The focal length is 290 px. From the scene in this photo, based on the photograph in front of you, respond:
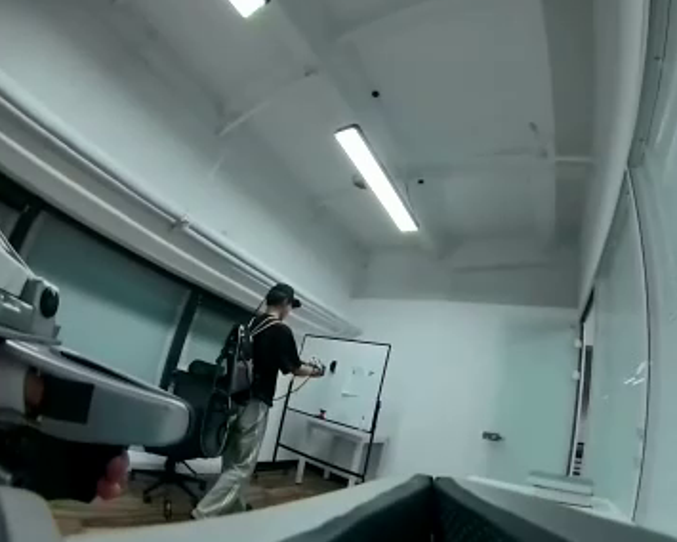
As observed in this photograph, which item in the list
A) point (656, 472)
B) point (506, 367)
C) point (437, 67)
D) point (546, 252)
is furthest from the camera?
point (546, 252)

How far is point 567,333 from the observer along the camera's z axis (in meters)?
2.32

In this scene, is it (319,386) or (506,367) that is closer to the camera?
(506,367)

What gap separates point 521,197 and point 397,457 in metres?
3.29

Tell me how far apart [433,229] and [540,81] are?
2.26 metres

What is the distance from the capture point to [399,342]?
141.13 inches

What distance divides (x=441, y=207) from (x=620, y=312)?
2612mm

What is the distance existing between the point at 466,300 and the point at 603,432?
2501 millimetres

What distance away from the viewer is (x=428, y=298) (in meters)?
3.68

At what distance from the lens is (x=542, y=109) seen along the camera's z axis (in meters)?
1.86

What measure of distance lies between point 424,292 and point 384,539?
12.701 ft

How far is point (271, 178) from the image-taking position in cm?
348.4

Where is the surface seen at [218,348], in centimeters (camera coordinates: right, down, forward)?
(-142.9, 83.9, 335.7)

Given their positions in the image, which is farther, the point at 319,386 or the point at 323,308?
the point at 323,308

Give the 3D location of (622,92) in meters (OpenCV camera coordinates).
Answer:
(1.281, -1.013, 0.913)

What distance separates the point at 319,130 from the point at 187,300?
217.7 cm

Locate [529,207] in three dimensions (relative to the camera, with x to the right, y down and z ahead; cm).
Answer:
(205.7, -81.9, 277.4)

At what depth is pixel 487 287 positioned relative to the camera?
127.46 inches

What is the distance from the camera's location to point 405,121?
258.3cm

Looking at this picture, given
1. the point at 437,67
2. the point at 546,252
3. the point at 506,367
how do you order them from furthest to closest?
the point at 546,252, the point at 506,367, the point at 437,67

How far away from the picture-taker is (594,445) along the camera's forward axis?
97.9 centimetres

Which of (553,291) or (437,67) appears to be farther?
(553,291)

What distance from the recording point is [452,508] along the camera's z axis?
0.234ft
